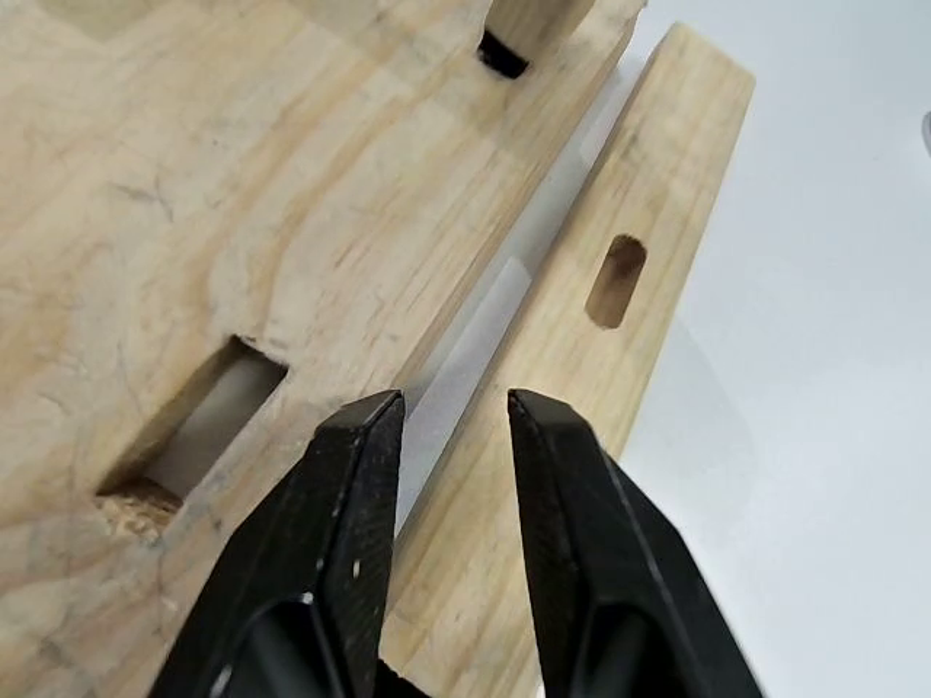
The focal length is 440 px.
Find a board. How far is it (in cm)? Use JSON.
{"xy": [584, 342], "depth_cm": 11.7}
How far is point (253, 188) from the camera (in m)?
0.115
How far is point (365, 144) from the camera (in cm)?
12.5
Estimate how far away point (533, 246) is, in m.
0.142
